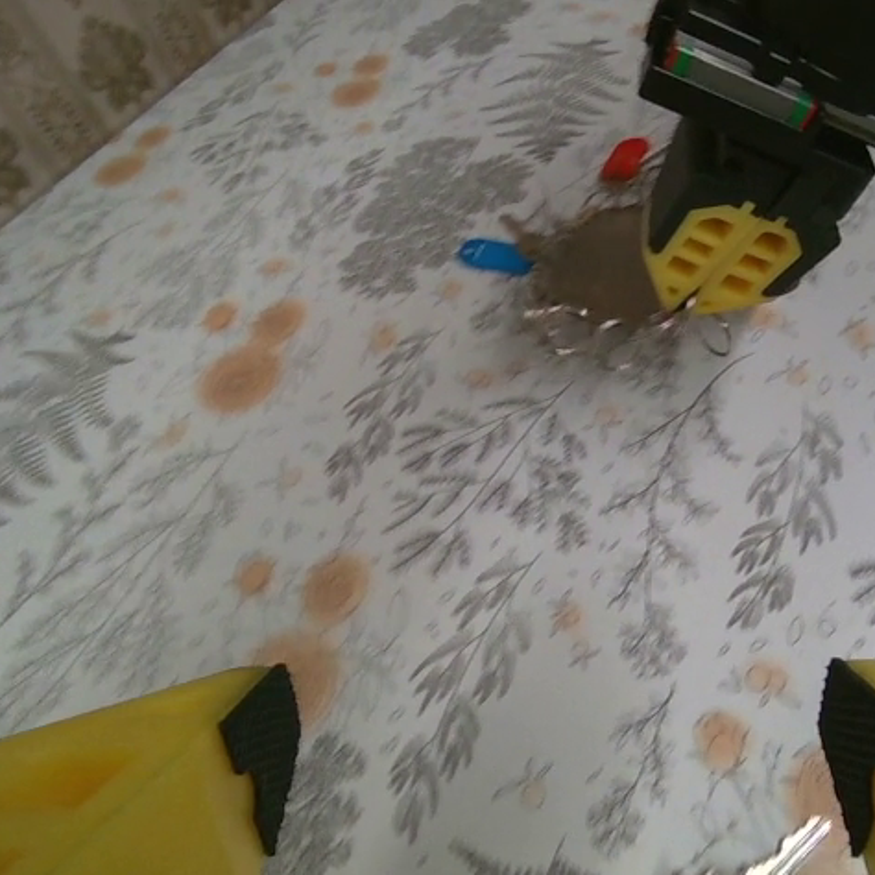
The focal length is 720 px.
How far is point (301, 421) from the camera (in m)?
0.354
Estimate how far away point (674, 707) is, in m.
0.251
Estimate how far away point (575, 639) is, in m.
0.271
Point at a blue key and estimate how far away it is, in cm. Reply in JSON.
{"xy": [486, 255], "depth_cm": 40.2}
